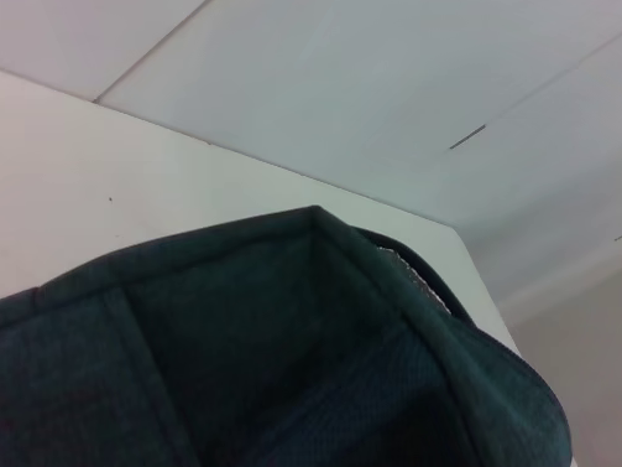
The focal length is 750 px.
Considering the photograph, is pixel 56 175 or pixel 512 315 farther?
pixel 512 315

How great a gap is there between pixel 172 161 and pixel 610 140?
1.768 ft

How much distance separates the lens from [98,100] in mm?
517

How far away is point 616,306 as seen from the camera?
140.0cm

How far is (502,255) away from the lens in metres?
1.14

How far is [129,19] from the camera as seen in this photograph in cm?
46.0

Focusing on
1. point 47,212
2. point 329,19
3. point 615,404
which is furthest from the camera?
point 615,404

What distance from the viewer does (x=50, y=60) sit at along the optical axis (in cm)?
46.6

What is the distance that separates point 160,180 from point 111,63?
0.09m

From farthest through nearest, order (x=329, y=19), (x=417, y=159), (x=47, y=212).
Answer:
(x=417, y=159), (x=329, y=19), (x=47, y=212)

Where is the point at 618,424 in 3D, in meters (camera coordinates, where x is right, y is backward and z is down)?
(0.568, -1.398, 0.351)

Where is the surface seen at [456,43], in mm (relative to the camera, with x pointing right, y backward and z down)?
(116, -592, -150)

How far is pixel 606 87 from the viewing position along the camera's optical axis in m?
0.73

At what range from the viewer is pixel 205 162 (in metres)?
0.60

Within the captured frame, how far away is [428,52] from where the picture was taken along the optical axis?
592mm

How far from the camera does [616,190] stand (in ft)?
3.35

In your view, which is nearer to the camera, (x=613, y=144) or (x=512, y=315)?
(x=613, y=144)

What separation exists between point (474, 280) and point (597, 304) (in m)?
0.55

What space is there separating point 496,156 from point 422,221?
0.15 metres

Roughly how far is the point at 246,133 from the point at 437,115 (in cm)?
18.5

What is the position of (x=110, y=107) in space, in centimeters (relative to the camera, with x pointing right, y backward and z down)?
(-13.9, -52.8, -8.8)

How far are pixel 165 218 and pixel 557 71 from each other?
1.266 feet
